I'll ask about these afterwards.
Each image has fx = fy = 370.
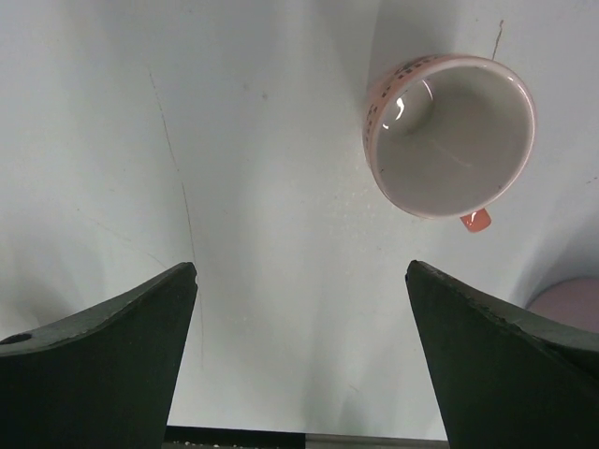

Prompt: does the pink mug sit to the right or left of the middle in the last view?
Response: Right.

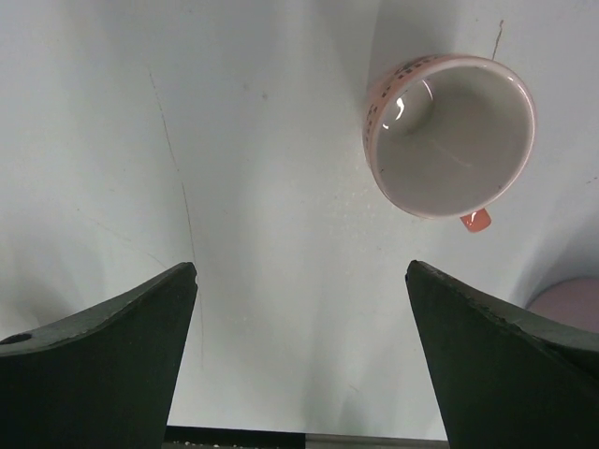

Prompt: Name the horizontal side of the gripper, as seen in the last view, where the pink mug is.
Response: Right.

